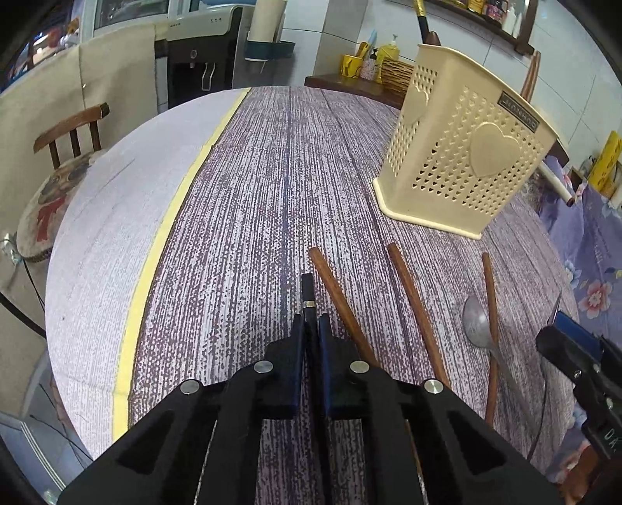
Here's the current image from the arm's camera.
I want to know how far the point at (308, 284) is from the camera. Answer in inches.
6
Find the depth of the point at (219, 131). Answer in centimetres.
26
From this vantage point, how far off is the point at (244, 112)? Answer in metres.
0.31
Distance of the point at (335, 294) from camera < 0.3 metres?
Yep
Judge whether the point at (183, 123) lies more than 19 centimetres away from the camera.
Yep
